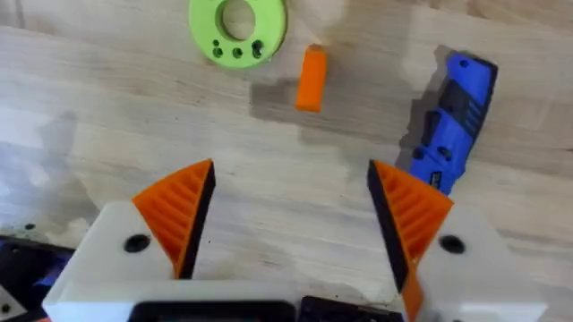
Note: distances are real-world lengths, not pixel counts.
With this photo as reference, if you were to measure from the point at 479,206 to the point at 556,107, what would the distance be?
0.128 m

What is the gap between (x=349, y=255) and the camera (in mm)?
424

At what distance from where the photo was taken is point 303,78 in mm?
263

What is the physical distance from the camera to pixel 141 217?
133mm

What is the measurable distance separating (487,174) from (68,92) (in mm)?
471

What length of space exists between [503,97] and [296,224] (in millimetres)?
263

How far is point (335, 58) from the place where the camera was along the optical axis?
32.3 centimetres

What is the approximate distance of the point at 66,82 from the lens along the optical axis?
14.00 inches

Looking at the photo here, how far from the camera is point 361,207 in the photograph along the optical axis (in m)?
0.392

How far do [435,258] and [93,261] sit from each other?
11.6 cm

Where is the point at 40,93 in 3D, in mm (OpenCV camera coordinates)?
(-278, -70, 363)

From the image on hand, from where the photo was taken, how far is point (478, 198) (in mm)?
374

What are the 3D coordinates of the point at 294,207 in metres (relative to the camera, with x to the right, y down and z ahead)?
(0.004, 0.062, 0.399)

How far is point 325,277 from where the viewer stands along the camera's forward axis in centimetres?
44.3

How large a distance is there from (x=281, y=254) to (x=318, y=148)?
0.161 m

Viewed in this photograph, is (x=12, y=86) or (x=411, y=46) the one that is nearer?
(x=411, y=46)

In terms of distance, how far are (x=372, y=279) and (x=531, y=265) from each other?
0.195m

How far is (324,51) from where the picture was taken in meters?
0.321

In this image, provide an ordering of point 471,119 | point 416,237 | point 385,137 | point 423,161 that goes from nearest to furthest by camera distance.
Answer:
point 416,237, point 471,119, point 423,161, point 385,137

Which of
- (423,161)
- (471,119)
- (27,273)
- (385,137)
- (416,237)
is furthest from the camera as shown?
(27,273)

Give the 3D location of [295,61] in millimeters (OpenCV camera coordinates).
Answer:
(4, -95, 327)

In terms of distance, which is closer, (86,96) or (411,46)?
(411,46)

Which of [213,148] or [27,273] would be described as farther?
[27,273]
